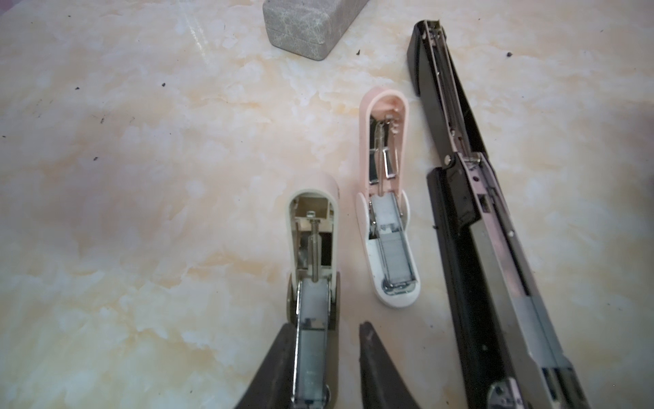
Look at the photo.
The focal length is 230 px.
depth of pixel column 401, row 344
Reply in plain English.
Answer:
Roughly 12.7cm.
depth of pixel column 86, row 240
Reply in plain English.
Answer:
Roughly 15.5cm.
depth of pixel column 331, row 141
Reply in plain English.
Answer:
Roughly 18.6cm.
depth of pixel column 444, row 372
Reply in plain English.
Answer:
Roughly 12.2cm.
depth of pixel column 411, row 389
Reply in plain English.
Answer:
Roughly 11.9cm.
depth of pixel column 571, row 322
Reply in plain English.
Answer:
Roughly 13.1cm.
